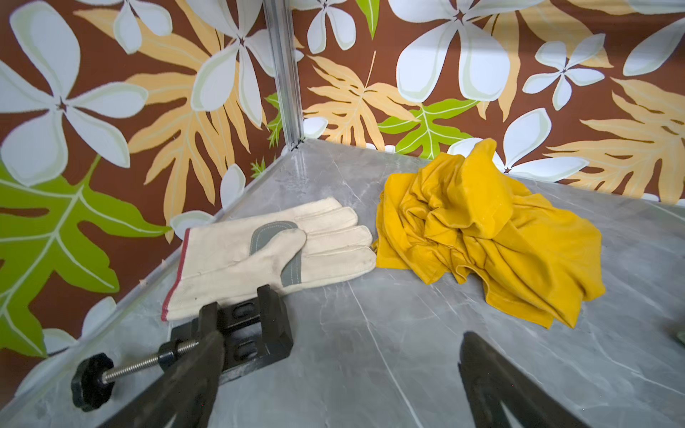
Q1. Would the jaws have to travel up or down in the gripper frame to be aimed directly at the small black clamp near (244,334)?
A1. down

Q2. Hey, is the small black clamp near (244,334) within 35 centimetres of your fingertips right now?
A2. yes

